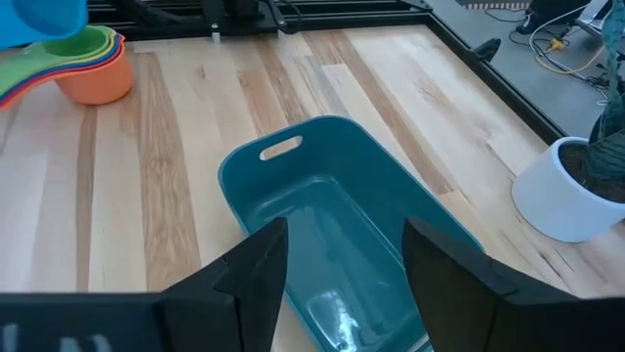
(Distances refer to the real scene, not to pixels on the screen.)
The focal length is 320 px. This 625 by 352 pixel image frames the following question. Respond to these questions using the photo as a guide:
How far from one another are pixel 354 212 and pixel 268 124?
0.166m

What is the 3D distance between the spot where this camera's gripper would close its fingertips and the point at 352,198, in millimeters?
240

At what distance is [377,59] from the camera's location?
21.49 inches

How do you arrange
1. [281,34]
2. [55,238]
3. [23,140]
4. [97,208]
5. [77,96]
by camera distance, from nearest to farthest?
[55,238]
[97,208]
[23,140]
[77,96]
[281,34]

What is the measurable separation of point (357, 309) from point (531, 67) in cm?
297.1

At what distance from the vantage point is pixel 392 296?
0.954 ft

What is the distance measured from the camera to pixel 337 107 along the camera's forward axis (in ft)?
1.491

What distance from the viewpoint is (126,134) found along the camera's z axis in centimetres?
37.0

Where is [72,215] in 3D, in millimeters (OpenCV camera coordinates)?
(-233, 35, 300)

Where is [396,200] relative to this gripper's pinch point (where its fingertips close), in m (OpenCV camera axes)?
(0.066, 0.003, 0.194)

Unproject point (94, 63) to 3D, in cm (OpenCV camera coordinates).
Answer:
(-24.9, -12.9, 35.1)

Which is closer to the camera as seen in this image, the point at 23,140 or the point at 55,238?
the point at 55,238

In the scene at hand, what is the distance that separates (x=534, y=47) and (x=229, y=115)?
10.691ft

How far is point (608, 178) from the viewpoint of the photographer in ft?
1.076

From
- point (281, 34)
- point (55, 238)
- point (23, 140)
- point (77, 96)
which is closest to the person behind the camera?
point (55, 238)

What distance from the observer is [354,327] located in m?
0.271

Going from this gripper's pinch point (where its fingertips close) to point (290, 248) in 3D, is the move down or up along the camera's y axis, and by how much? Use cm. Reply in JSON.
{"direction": "down", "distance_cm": 4.9}

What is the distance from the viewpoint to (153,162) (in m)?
0.350

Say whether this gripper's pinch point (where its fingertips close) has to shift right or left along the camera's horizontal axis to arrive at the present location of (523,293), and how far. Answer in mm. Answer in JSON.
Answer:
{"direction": "right", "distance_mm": 28}

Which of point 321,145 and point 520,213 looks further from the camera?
point 520,213

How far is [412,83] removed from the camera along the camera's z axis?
0.517 metres

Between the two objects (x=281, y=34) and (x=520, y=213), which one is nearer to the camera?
(x=520, y=213)

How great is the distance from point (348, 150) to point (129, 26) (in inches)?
15.72

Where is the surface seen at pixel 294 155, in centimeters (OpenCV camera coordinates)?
(-2.3, -2.3, 32.3)

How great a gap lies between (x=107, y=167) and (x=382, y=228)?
0.299m

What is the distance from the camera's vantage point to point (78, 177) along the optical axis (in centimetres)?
32.6

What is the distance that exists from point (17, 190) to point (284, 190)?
0.262 metres
